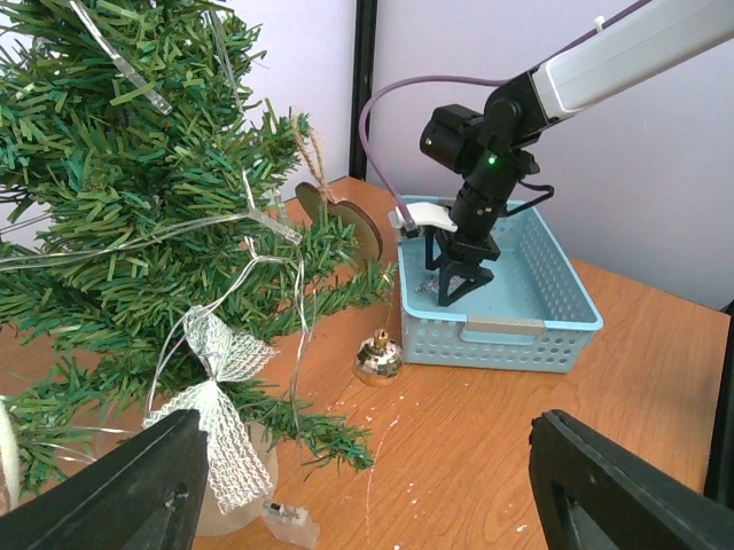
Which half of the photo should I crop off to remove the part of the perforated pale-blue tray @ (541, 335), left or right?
right
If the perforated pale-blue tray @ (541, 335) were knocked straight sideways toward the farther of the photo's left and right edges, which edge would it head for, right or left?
left
